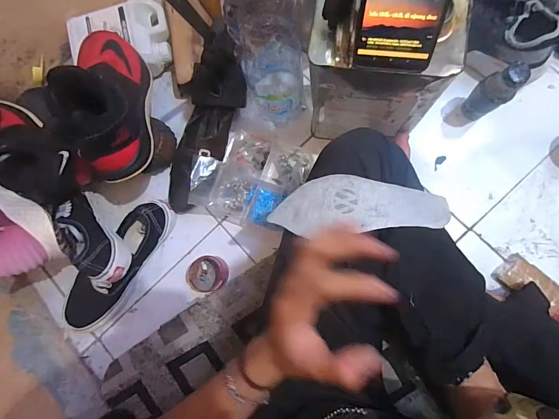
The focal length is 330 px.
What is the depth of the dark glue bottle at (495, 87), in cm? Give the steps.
Opposite edges: (461, 109), (530, 69)
Real span across the view ≈ 12.4 cm
Apparent span = sqrt((530 - 461)^2 + (109 - 69)^2) = 80 px
Depth = focal length * real span / apparent span = 330 * 12.4 / 80 = 51.1 cm
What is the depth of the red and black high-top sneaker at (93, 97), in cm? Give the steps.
Opposite edges: (100, 30), (100, 180)
Real span across the view ≈ 22.2 cm
Apparent span = 180 - 30 = 150 px
Depth = focal length * real span / apparent span = 330 * 22.2 / 150 = 48.8 cm
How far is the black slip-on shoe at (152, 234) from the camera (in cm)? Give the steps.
Opposite edges: (161, 201), (70, 327)
Real span across the view ≈ 27.0 cm
Apparent span = sqrt((161 - 70)^2 + (327 - 201)^2) = 155 px
Depth = focal length * real span / apparent span = 330 * 27.0 / 155 = 57.5 cm
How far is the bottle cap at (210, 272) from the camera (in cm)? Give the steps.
Opposite edges: (185, 274), (229, 274)
Real span across the view ≈ 7.4 cm
Apparent span = 229 - 185 = 44 px
Depth = focal length * real span / apparent span = 330 * 7.4 / 44 = 55.5 cm
